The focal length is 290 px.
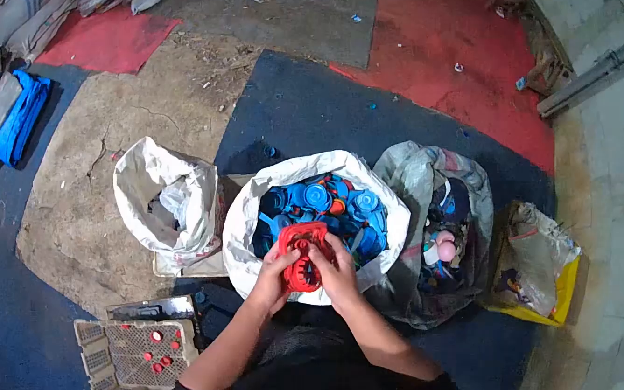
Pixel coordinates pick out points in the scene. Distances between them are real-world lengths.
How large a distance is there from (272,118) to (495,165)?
150.8 cm

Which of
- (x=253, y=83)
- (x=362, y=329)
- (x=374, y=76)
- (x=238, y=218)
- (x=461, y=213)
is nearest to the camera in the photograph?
(x=362, y=329)

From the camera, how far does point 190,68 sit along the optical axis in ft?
5.054

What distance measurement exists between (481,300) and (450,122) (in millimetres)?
1160

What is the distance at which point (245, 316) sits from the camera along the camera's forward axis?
17.14 inches

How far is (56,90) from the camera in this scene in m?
1.413

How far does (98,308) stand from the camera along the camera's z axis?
124.4cm

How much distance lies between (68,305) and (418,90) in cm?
273.7

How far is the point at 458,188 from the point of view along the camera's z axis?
1.280m

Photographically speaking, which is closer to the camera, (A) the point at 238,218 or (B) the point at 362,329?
(B) the point at 362,329

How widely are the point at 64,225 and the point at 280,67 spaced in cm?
166.2

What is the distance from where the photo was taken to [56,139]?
4.215 ft

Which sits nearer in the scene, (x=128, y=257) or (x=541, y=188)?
(x=128, y=257)

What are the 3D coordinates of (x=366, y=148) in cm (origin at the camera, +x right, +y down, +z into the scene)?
(31.1, -26.2, 159.1)

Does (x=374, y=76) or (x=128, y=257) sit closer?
(x=128, y=257)

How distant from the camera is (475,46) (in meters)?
2.104

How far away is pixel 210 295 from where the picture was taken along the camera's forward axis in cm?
133.6

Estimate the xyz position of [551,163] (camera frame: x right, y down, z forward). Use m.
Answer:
(1.959, -0.283, 1.720)

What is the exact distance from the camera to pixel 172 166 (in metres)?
0.704

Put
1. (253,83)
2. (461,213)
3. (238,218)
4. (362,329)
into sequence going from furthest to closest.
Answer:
1. (253,83)
2. (461,213)
3. (238,218)
4. (362,329)

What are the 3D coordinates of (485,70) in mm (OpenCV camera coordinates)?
(1498, -1078, 1965)

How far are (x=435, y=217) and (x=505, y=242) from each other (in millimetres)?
440

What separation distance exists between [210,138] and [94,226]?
0.875m
